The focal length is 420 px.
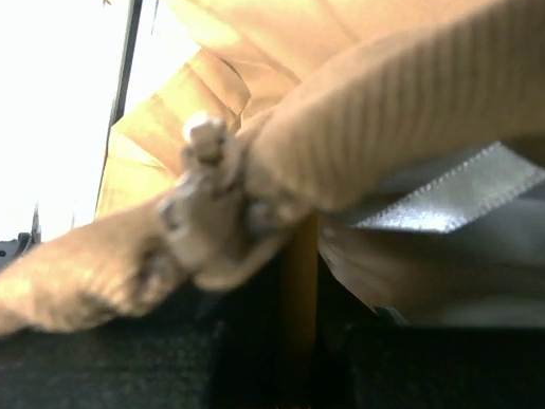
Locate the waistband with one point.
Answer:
(421, 116)

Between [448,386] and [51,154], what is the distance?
0.376 meters

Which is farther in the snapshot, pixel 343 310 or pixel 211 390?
pixel 343 310

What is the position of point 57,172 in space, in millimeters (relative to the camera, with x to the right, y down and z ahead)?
(-178, -27, 353)

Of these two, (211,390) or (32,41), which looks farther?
(32,41)

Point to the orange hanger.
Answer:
[296, 286]

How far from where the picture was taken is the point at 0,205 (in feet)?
1.160

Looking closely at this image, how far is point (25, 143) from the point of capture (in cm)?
34.2

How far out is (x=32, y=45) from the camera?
321 millimetres

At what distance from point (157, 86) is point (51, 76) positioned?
3.12 inches

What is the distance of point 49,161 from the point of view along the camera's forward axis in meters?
0.349

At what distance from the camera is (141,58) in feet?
1.100

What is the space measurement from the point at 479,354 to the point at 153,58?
34.9cm

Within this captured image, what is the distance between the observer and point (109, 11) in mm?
321

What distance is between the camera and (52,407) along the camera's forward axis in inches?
1.25

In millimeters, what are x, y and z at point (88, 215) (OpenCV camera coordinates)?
(-159, 9, 368)

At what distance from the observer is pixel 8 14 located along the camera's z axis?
1.024 ft

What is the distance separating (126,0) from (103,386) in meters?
0.349

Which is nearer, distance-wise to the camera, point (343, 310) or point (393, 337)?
point (393, 337)
